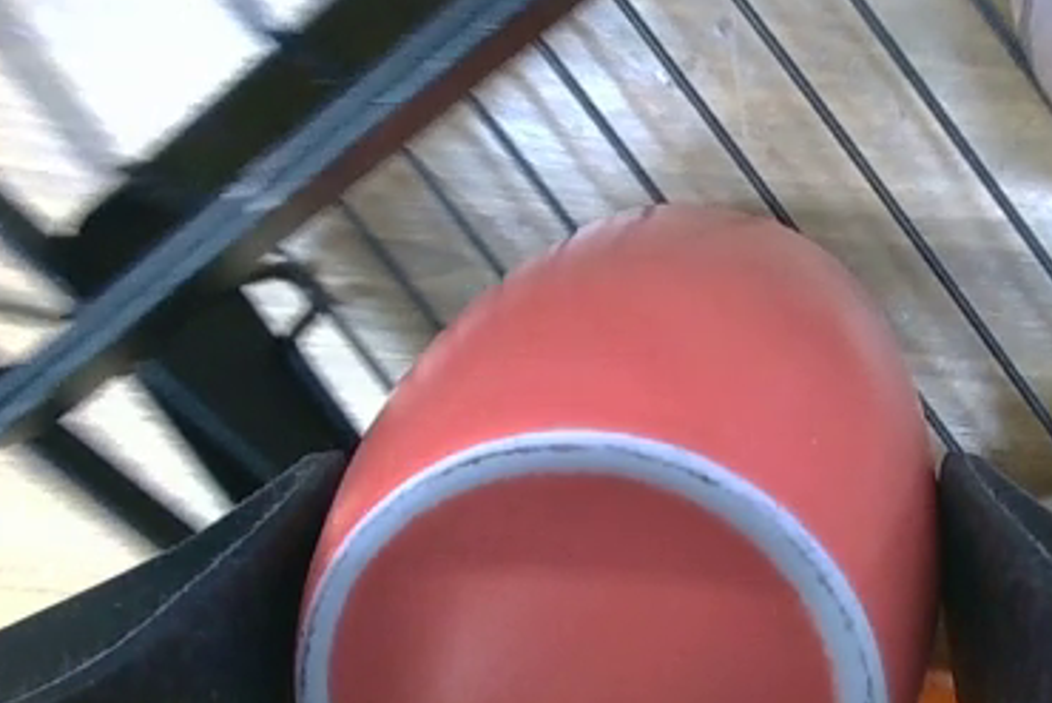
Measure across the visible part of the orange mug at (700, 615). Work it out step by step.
True span ≈ 6.0 cm
Edges: (350, 472), (914, 702)
Span in the image = √((914 - 350)² + (702 - 472)²) = 609 px
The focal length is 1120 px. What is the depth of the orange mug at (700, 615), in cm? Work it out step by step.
Distance from the camera = focal length · true span / span in the image = 1120 · 6.0 / 609 = 11.0 cm
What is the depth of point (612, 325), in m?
0.116
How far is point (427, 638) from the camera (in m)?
0.104
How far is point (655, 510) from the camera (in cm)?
9.9
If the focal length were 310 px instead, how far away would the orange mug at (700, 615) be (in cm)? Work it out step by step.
Distance from the camera = focal length · true span / span in the image = 310 · 6.0 / 609 = 3.1 cm
